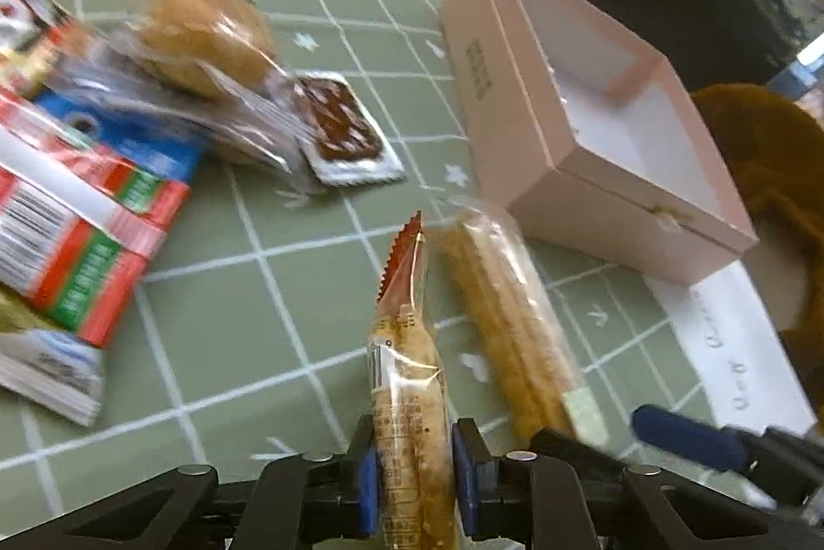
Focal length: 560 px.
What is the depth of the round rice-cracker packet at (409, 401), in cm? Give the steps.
True span ≈ 1.9 cm
Opposite edges: (371, 408), (448, 396)
Span in pixels = √((448 − 371)² + (408 − 396)²) = 78 px
Distance from the camera = focal length × true span ÷ span in pixels = 560 × 1.9 ÷ 78 = 13.6 cm
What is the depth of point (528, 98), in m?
0.274
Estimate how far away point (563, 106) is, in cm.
25.4
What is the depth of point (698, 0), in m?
1.654
